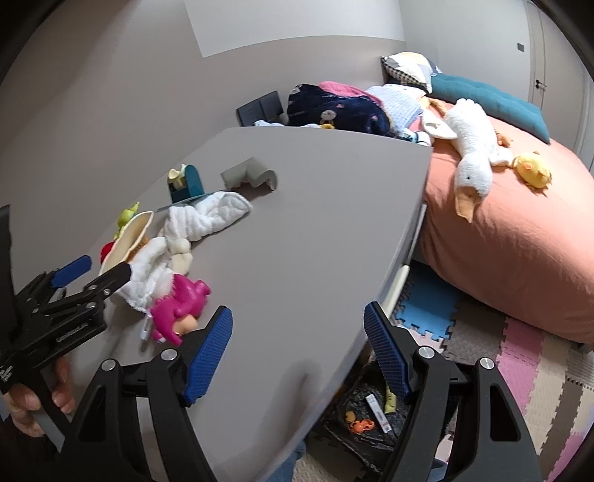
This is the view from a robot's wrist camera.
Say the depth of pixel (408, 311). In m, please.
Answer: 0.861 meters
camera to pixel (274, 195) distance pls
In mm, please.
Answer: 281 millimeters
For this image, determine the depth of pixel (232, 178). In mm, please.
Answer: 279 millimeters
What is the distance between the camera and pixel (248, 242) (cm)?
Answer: 23.8 centimeters
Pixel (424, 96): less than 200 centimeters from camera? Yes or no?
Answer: Yes
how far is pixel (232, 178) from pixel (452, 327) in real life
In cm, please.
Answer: 97.4 centimeters
